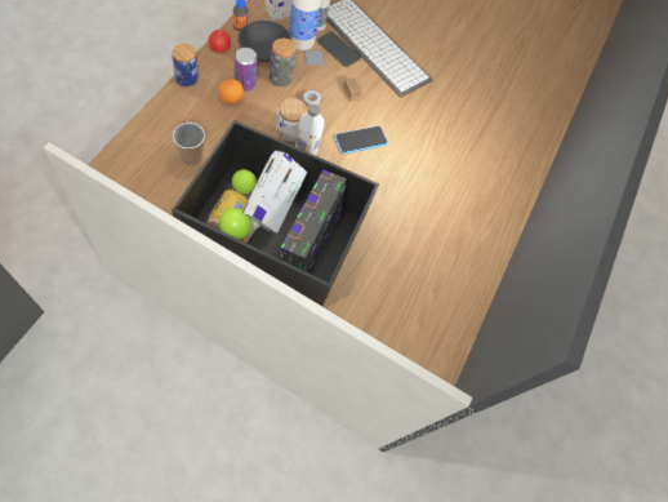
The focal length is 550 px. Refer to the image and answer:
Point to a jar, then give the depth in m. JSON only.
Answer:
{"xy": [281, 62], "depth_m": 1.546}

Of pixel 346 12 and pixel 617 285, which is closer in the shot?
pixel 346 12

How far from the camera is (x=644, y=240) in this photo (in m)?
2.37

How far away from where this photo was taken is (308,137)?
4.801 ft

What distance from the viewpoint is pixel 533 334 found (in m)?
1.02

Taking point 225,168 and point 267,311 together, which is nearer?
point 267,311

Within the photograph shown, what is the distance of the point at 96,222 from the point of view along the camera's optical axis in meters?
1.50

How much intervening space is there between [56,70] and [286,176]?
63.62 inches

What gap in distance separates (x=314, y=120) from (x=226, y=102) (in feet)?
1.02

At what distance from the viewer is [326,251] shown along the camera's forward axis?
1.43 metres

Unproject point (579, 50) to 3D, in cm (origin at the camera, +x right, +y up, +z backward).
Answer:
(80.9, 66.6, -190.0)

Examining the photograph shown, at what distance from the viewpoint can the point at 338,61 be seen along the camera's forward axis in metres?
1.72

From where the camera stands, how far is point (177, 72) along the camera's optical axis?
153.7 centimetres

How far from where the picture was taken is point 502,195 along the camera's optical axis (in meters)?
1.60

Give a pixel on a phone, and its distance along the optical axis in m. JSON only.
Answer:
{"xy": [338, 49], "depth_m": 1.735}

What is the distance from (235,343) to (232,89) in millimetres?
791

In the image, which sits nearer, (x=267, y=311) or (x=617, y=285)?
(x=267, y=311)

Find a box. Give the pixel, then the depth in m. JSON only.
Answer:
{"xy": [275, 191], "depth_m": 1.282}

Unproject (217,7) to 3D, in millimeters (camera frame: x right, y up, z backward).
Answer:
(-571, 1199, -2585)

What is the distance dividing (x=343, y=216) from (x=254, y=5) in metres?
0.84
